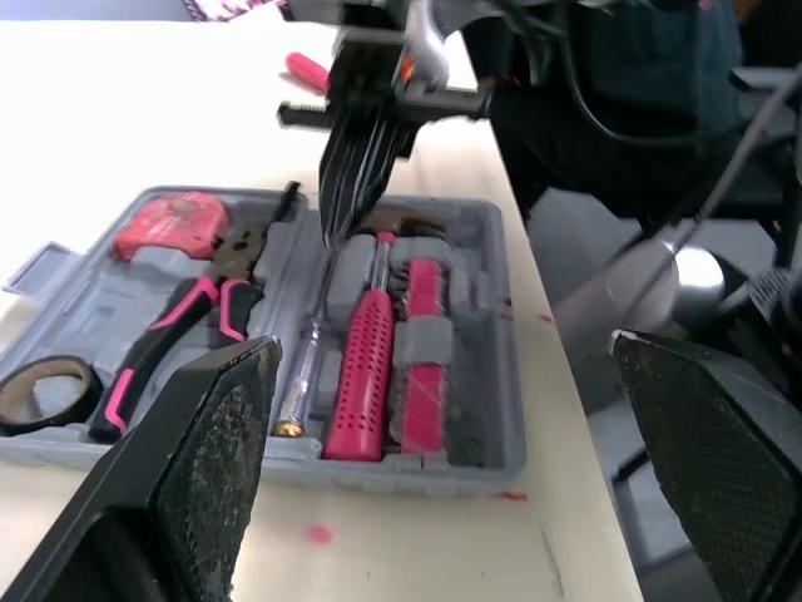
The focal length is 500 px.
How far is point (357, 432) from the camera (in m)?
0.203
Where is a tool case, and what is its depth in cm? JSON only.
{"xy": [87, 291], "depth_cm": 27.0}
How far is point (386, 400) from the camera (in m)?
0.226
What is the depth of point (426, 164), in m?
0.390
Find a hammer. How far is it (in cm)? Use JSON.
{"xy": [364, 376], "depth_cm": 22.4}
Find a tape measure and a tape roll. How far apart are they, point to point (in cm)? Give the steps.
Tape measure: at (169, 225), depth ≈ 30.5 cm
Tape roll: at (33, 390), depth ≈ 22.1 cm
Gap across the image ≈ 9.1 cm
Depth gap = 30.5 − 22.1 = 8.4 cm
Total distance = √(gap across the image² + depth gap²) = √(9.1² + 8.4²) = 12.4 cm
